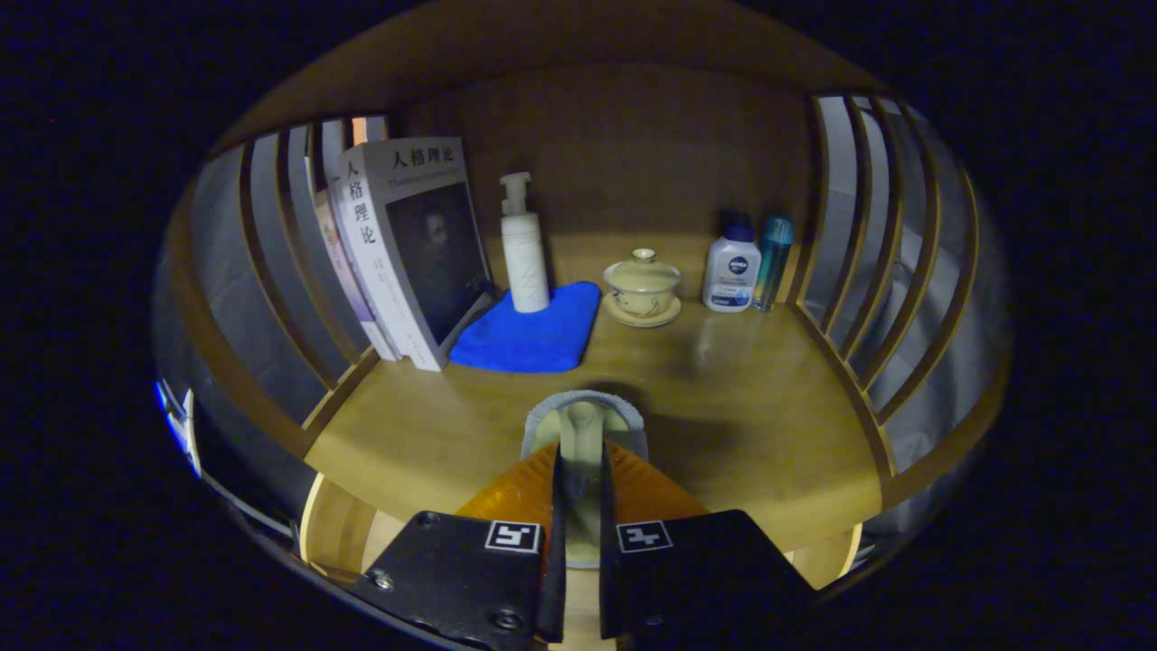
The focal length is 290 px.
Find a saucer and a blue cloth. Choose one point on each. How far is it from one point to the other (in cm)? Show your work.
Saucer: at (664, 317), depth ≈ 30.2 cm
Blue cloth: at (512, 342), depth ≈ 27.5 cm
Offset in the image plane ≈ 15.7 cm
Depth offset = 30.2 − 27.5 = 2.7 cm
Total distance = √(offset in the image plane² + depth offset²) = √(15.7² + 2.7²) = 15.9 cm
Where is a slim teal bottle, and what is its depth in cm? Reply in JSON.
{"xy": [777, 224], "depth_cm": 24.8}
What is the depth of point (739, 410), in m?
0.21
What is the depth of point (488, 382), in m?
0.26
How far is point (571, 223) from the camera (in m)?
0.32
